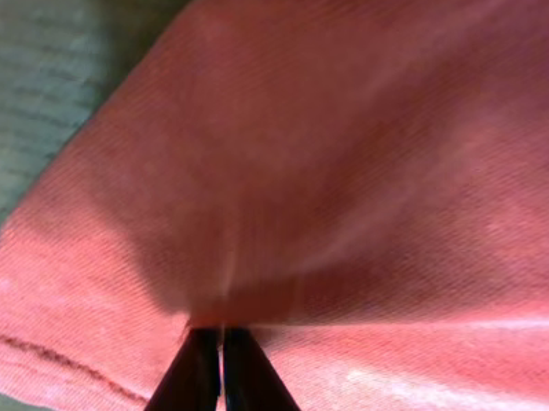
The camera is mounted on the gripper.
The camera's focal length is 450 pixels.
Please tell me the depth of the spot at pixel (174,50) as seen from the camera. In centimeters, please.
6.6 centimeters
Say whether the stitched hem located at (24,348) is located less than 6 centimeters from the camera that shot this.
no
So which is further, the spot at pixel (135,48) or the spot at pixel (501,285)?
the spot at pixel (501,285)
What's the z-distance of the spot at pixel (493,17) from the camera? In centimeters, please.
6.9 centimeters
How much more distant from the viewpoint is the spot at pixel (326,378) than the spot at pixel (178,145)? In centimeters, please.
3.4 centimeters
Tell me how far into the scene the spot at pixel (43,125) sits, measured from the camera. In centimeters, please.
6.9 centimeters
